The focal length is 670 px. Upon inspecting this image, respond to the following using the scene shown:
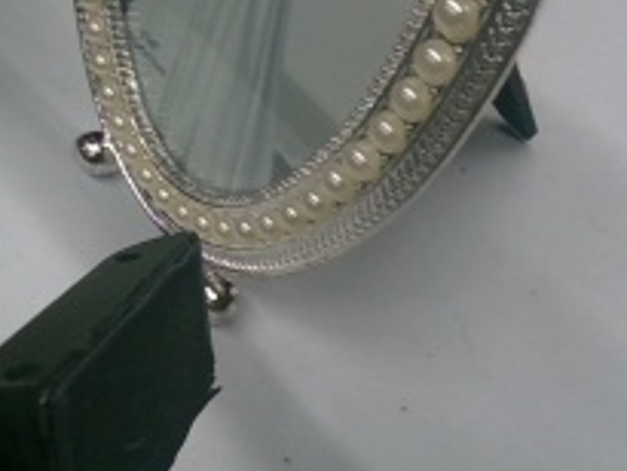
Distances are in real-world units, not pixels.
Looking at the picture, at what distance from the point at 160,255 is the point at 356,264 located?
0.310 feet

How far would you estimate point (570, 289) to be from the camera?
0.588ft

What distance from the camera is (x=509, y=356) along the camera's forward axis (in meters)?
0.167

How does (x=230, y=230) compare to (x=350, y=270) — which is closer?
(x=230, y=230)

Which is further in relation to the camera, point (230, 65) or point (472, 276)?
point (472, 276)

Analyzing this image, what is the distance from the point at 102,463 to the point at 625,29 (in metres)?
0.250

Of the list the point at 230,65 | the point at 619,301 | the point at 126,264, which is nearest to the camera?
the point at 126,264

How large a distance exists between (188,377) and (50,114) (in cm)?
13.4

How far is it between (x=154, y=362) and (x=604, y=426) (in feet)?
0.402

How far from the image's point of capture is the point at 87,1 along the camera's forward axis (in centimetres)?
17.0

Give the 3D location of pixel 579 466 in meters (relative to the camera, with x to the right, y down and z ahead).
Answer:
(0.064, 0.056, 0.152)

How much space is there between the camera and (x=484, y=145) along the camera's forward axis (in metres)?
0.208

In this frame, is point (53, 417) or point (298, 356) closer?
point (53, 417)

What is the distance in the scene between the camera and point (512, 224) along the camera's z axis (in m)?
0.191

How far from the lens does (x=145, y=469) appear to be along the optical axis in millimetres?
80

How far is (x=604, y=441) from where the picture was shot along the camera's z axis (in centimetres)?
15.5

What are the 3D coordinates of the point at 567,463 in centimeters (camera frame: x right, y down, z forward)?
(6.1, 5.5, 15.2)

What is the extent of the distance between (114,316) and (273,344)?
0.093m

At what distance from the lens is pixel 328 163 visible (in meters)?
0.126

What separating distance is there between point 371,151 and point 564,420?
0.090 meters

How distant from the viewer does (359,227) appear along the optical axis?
4.95 inches

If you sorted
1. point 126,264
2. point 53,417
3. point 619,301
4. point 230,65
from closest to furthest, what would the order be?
point 53,417 < point 126,264 < point 230,65 < point 619,301

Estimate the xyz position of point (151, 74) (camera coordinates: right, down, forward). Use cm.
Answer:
(-3.7, -3.8, 16.5)
